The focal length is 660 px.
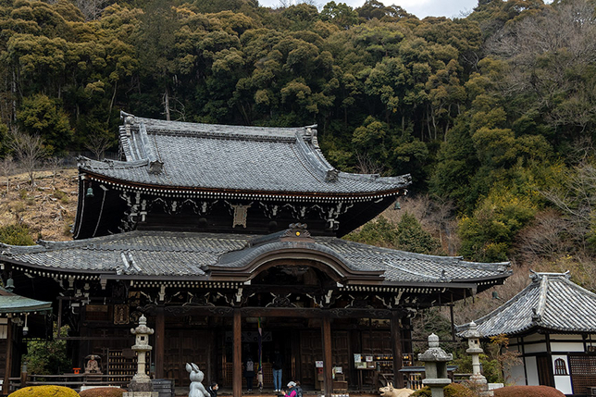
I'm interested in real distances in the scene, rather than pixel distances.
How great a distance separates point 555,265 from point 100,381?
2796cm

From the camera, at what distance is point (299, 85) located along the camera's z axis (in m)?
53.8

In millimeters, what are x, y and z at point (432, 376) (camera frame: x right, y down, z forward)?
(3002, 4007, 15217)

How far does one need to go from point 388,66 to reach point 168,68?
18.9 meters

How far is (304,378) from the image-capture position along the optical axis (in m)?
22.5

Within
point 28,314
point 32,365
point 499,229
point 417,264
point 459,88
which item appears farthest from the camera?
point 459,88

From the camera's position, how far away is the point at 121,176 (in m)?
22.3

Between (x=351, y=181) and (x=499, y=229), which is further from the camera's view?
(x=499, y=229)

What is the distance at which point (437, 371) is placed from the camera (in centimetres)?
1509

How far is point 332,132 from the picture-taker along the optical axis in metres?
56.8

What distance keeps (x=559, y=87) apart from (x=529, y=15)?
12.0 metres

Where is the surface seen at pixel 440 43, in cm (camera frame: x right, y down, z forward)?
(1245, -1379, 5982)

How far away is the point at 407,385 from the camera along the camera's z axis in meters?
22.3

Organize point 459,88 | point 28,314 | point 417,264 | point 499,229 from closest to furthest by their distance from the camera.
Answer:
point 28,314 → point 417,264 → point 499,229 → point 459,88

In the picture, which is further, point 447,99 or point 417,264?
point 447,99

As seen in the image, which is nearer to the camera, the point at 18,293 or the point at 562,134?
the point at 18,293

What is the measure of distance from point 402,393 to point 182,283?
7573 mm

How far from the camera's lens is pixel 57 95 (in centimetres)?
5604

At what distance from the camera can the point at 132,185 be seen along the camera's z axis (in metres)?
22.2

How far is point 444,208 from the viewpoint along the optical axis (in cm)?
5052

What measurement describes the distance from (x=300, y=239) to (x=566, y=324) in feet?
38.2

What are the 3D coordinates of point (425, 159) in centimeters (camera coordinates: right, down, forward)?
(1033, -320, 5533)

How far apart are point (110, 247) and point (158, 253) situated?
1726mm
